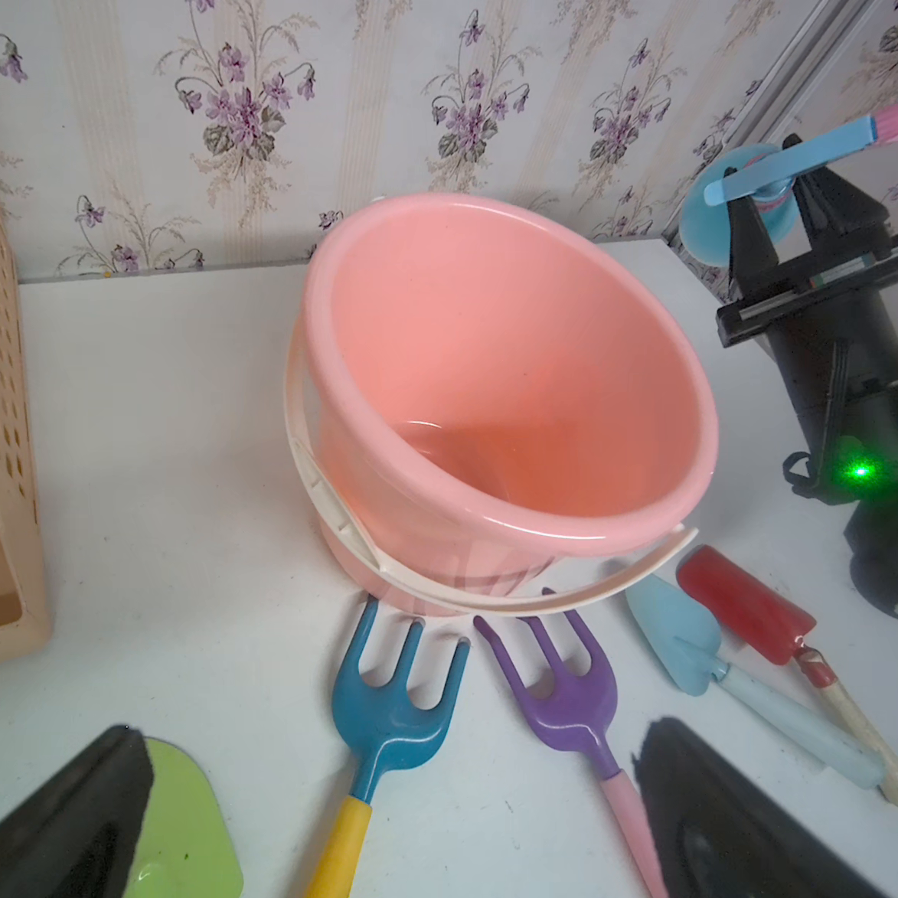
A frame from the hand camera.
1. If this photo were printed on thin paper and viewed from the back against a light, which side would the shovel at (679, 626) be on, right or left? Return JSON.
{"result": "left"}
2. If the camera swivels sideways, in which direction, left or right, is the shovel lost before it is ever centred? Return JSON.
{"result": "left"}
